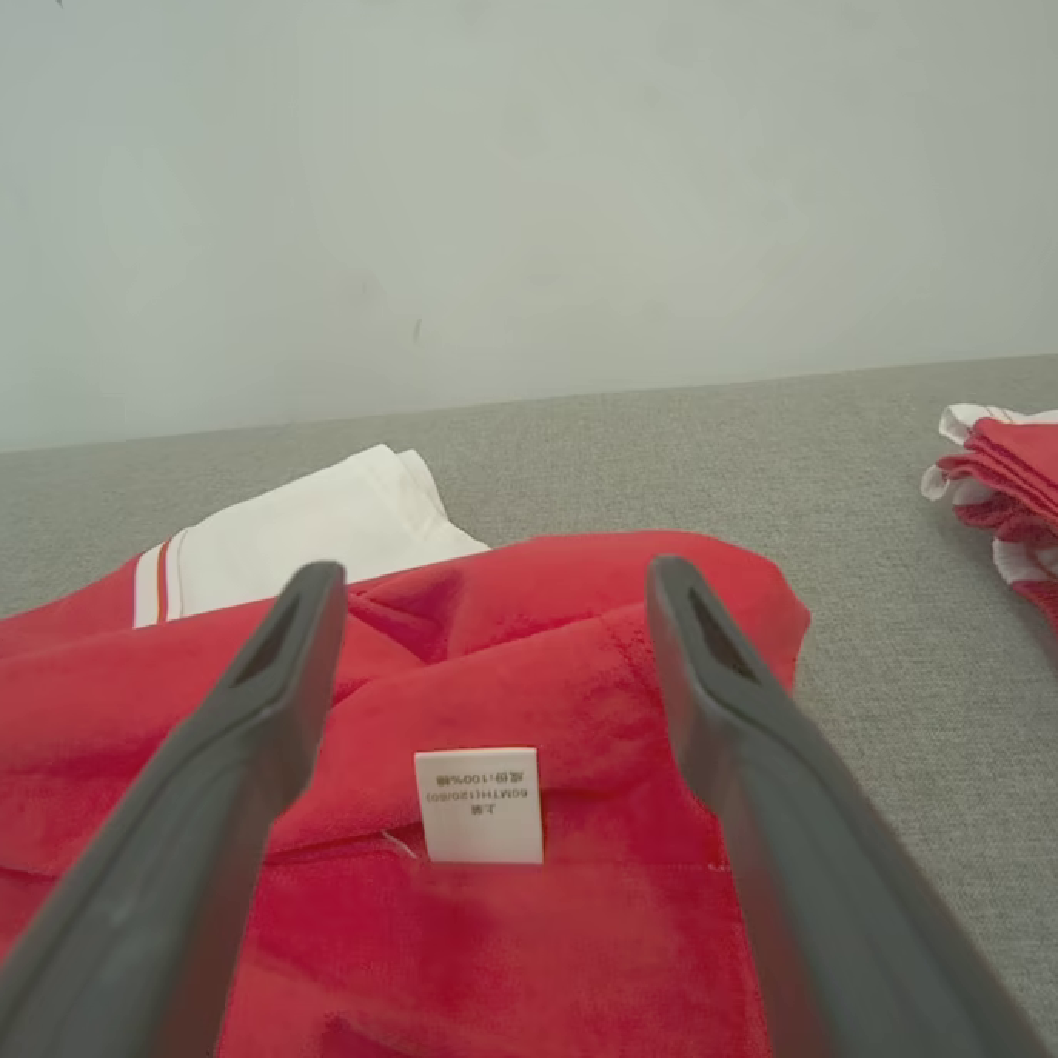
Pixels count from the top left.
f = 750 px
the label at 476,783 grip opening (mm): 26
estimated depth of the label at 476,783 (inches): 6
